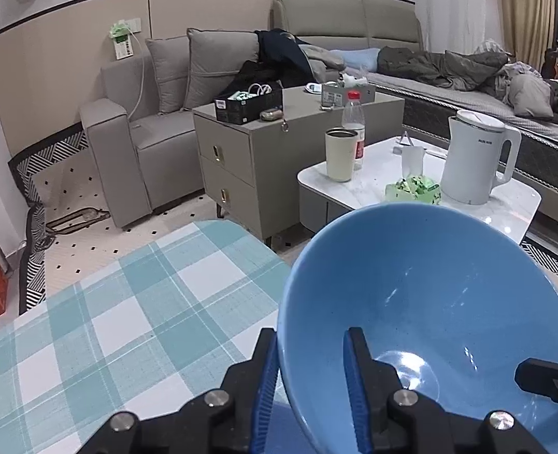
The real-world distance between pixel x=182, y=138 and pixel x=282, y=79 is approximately 26 inches.
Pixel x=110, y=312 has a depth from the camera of 15 inches.
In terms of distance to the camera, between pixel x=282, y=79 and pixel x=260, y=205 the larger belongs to pixel x=282, y=79.
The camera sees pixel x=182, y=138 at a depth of 51 inches.
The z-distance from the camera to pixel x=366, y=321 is 7 inches.
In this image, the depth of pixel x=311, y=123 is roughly 36 inches.
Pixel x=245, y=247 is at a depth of 19 inches.
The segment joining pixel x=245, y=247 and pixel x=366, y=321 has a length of 13 inches.
